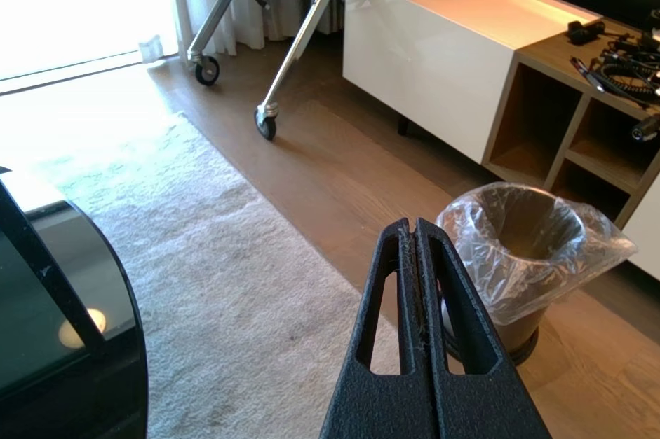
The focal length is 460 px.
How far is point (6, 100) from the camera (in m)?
1.461
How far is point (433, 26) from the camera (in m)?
1.129
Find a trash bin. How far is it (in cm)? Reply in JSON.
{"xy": [536, 240], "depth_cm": 84.5}
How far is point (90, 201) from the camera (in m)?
1.170
